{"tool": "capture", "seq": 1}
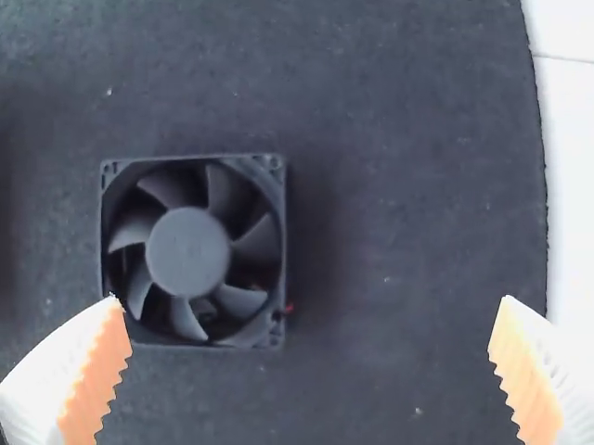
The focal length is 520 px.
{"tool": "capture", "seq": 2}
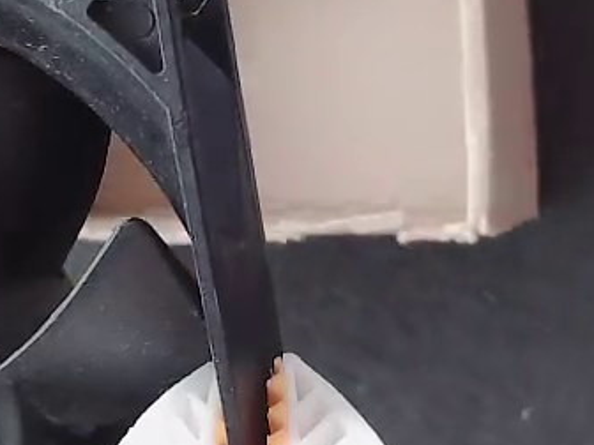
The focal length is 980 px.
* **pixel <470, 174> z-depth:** 22 centimetres
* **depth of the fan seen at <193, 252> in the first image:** 24 centimetres
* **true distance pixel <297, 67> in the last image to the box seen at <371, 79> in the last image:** 3 centimetres
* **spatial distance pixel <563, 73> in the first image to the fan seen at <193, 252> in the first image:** 24 centimetres
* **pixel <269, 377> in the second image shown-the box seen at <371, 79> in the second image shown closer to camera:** Pixel <269, 377> in the second image shown
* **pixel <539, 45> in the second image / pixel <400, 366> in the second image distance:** 12 centimetres
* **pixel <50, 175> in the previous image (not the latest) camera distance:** 27 centimetres
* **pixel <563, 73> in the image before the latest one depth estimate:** 27 centimetres
